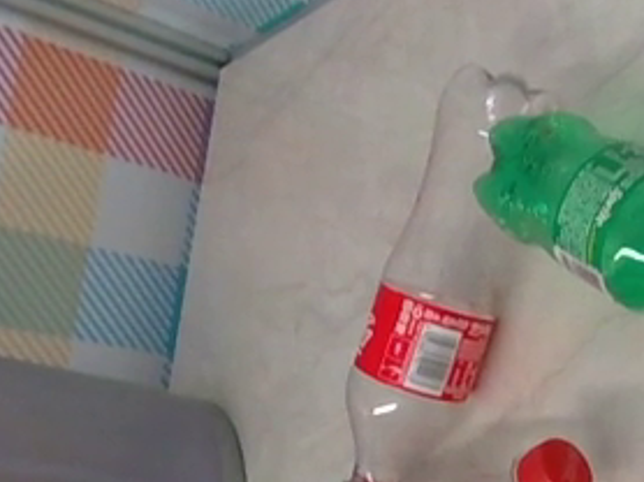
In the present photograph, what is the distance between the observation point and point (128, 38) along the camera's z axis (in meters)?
0.901

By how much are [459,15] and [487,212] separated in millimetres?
198

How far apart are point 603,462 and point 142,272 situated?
23.34 inches

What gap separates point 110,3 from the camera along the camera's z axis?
0.883m

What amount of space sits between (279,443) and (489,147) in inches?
11.81

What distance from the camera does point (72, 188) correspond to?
0.878 m

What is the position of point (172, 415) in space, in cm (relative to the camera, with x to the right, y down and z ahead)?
(-10.8, 13.0, 68.8)

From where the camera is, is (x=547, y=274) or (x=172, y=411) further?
(x=172, y=411)

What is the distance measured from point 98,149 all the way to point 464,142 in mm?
525

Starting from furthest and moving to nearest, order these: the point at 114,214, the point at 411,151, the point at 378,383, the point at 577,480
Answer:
the point at 114,214
the point at 411,151
the point at 378,383
the point at 577,480

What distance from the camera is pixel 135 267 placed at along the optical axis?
2.935 feet

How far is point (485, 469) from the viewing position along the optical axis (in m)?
0.452

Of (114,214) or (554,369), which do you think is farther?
(114,214)

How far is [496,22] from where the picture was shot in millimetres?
537

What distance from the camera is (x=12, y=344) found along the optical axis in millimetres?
830

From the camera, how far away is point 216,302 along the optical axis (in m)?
0.790

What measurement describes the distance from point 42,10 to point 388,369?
1.854 ft

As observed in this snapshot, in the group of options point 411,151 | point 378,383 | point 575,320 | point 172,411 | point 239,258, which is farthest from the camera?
point 239,258

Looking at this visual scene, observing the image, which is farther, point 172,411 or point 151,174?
point 151,174

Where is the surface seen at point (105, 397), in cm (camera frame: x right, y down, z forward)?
(-15.0, 11.1, 66.3)

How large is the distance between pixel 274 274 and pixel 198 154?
0.274m

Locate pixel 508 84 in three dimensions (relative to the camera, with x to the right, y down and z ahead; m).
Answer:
(0.091, -0.076, 0.443)

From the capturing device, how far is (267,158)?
0.769 metres
